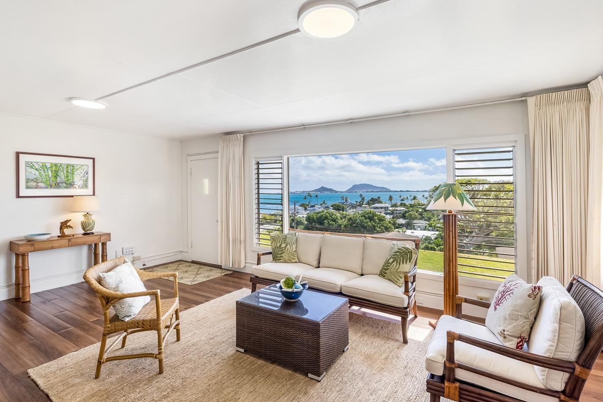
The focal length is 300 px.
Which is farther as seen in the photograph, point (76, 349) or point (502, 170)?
point (502, 170)

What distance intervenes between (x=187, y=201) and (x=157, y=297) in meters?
4.26

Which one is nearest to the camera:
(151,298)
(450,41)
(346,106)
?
(450,41)

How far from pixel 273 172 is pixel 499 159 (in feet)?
10.9

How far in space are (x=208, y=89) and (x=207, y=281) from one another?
319cm

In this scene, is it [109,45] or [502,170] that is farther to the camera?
[502,170]

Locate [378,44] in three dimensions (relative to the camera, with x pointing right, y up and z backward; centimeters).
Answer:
(54, 111, -211)

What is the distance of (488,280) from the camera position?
3.47 meters

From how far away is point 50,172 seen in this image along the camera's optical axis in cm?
461

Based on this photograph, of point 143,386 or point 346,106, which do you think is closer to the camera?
point 143,386

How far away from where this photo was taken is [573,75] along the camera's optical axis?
106 inches

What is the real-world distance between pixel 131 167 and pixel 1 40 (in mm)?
3724

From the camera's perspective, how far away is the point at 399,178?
4.26 metres

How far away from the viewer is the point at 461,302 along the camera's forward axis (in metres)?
2.38

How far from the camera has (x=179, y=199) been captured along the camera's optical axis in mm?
6526

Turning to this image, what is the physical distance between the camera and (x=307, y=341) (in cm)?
240

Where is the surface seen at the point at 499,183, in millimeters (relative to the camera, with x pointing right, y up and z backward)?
(2276, 207, -3453)

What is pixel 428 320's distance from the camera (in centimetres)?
346

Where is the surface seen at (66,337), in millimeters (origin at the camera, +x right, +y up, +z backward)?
(-2364, -1372, -3085)

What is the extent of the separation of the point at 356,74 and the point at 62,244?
182 inches

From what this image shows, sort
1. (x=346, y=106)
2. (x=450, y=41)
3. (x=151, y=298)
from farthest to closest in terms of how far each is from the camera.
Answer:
(x=346, y=106) → (x=151, y=298) → (x=450, y=41)

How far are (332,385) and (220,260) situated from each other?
12.7 feet

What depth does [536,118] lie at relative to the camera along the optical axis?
3114 millimetres
